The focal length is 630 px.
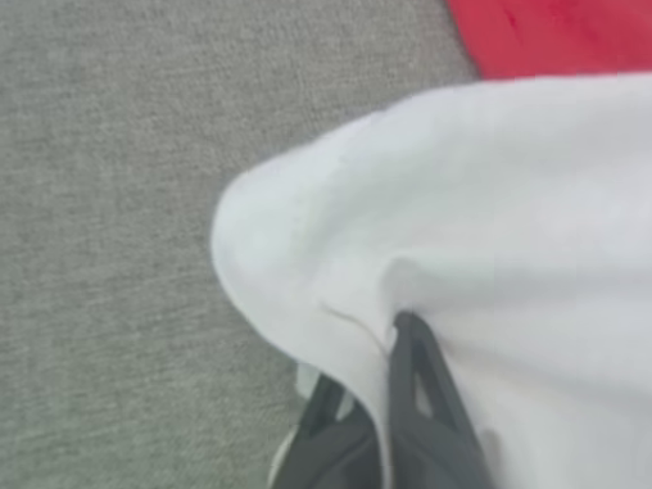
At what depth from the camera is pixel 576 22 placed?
0.531 feet

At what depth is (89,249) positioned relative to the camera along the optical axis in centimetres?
13.1

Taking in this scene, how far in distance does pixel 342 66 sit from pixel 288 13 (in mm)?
23

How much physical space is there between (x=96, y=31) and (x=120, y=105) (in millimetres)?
27

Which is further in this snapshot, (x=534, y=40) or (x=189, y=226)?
(x=534, y=40)

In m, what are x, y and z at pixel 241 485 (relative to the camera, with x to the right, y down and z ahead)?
(-0.014, 0.041, 0.107)

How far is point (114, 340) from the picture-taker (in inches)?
4.75

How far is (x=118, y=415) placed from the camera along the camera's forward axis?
0.114 metres

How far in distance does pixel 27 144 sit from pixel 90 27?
38mm

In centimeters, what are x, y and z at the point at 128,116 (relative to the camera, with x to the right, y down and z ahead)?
(-4.3, -2.9, 15.0)

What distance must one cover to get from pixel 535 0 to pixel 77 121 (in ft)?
0.390

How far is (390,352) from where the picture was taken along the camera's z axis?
0.092 metres

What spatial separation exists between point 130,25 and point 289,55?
4.1 centimetres

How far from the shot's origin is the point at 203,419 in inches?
4.45

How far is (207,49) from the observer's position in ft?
0.530

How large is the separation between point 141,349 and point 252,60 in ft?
0.253

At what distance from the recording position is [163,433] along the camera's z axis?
112 millimetres

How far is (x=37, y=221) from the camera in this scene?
135mm

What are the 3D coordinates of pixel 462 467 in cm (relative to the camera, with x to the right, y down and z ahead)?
(1.6, 2.5, 6.9)
